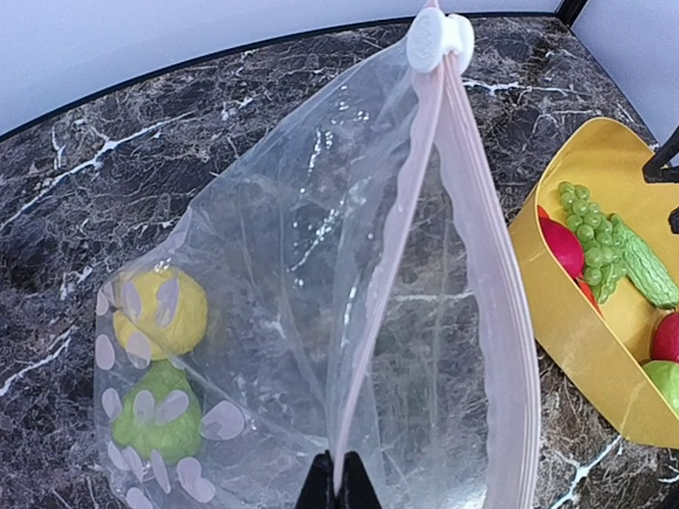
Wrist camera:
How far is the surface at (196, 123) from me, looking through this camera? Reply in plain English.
From the lens, the surface at (196, 123) is about 403mm away.

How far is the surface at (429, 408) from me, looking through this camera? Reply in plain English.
From the lens, the surface at (429, 408) is about 319mm away.

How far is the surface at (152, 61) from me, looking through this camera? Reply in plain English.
From the lens, the surface at (152, 61) is about 434mm away.

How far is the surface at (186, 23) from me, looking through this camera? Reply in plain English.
From the lens, the surface at (186, 23) is about 408mm away.

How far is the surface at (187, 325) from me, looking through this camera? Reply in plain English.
From the lens, the surface at (187, 325) is about 310mm away.

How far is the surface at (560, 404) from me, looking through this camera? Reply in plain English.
From the lens, the surface at (560, 404) is about 332mm away.

